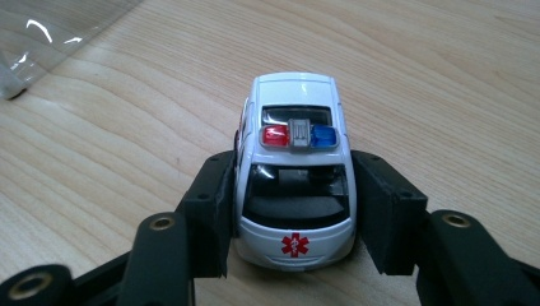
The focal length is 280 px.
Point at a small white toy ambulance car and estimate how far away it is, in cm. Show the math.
Position in the image: (294, 189)
Edge pixels: (294, 73), (294, 269)
Apparent size = 269 - 73 = 196 px
Real size: about 6.1 cm
Distance = focal length * real size / apparent size = 280 * 6.1 / 196 = 8.7 cm
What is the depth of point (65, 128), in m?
0.129
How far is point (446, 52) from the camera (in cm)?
15.8
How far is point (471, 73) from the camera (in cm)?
14.9
